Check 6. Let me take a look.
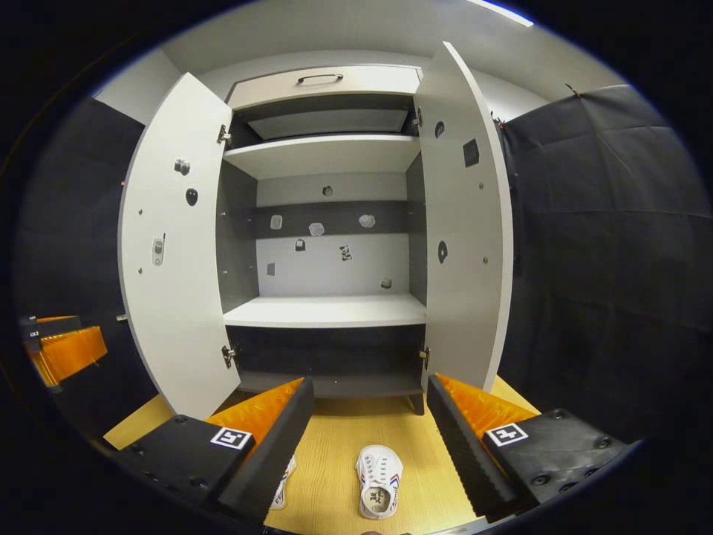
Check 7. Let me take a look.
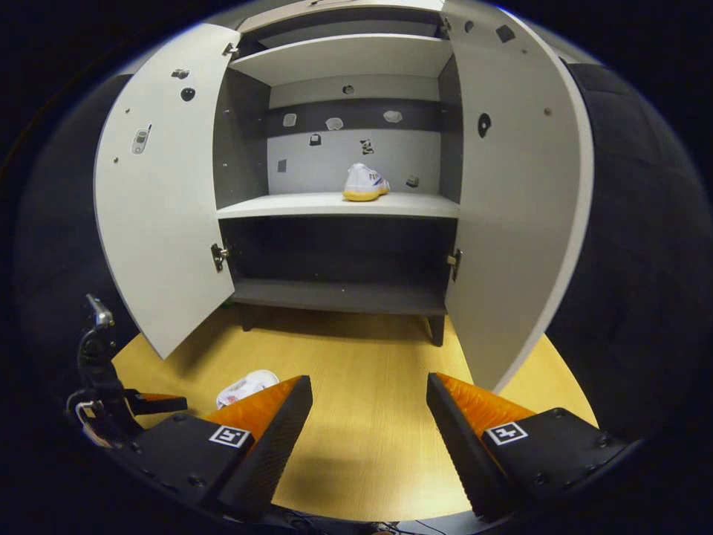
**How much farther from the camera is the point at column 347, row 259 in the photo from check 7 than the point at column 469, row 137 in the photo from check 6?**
0.400 metres

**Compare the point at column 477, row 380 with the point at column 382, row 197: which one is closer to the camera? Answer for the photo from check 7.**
the point at column 477, row 380

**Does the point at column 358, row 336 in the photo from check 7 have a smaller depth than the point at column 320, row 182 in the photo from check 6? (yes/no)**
yes

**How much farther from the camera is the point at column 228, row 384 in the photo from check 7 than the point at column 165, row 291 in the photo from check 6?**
0.080 metres

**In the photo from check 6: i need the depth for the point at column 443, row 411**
about 0.102 metres

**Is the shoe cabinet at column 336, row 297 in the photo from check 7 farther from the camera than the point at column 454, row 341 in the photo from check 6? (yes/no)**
yes

